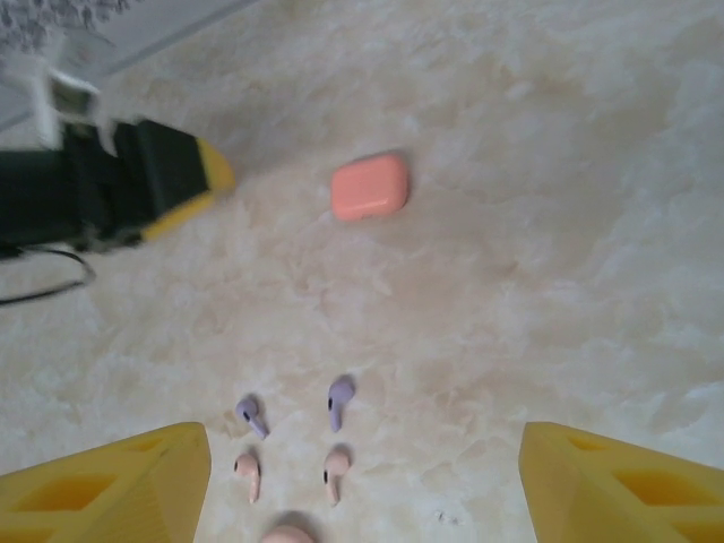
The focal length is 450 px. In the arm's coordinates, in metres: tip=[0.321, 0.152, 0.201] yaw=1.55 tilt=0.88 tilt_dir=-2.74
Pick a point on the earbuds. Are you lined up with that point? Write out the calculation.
Earbuds: pixel (339, 402)
Where the gripper would land if lowered straight down: (512, 432)
Offset right in the picture ≈ -0.108 m
Offset up in the picture ≈ 0.020 m
Picture right, in the arm's axes = (cos(yaw), sin(yaw)) = (cos(1.55), sin(1.55)) = (0.021, 1.000)
Picture up, in the arm's axes = (-sin(yaw), cos(yaw)) = (-1.000, 0.021)
Move = offset right · picture right + offset up · picture up = -0.108 · (0.021, 1.000) + 0.020 · (-1.000, 0.021) = (-0.022, -0.108) m
Goal = tip + move = (0.321, 0.152) + (-0.022, -0.108) = (0.299, 0.044) m
Distance to move = √((-0.022)² + (-0.108)²) = 0.110 m
Lined up (within 0.02 m)? 0.110 ≥ 0.02, so no
